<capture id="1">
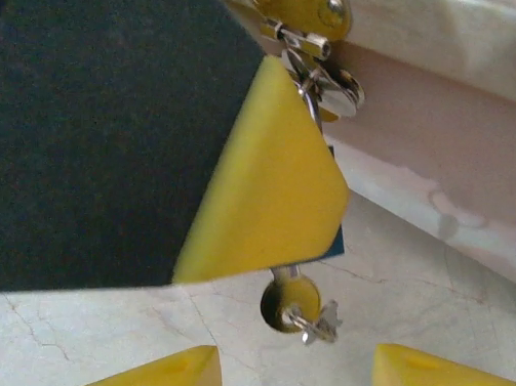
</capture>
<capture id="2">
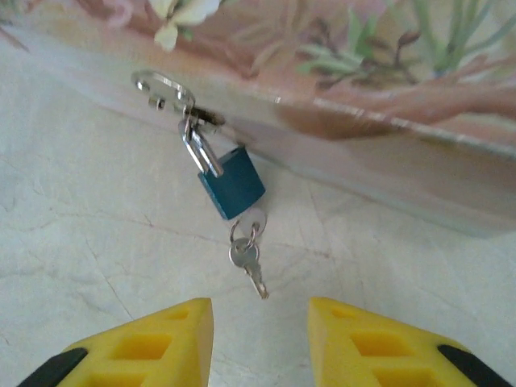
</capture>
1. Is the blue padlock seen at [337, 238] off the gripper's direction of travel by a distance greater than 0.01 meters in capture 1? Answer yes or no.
yes
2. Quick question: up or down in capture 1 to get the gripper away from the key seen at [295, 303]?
down
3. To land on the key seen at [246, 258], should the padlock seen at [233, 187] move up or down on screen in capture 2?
down
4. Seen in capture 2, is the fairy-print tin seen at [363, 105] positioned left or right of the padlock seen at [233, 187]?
right
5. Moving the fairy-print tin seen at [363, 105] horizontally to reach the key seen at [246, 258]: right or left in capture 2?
left
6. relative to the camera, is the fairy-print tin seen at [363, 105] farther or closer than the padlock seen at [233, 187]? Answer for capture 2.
closer
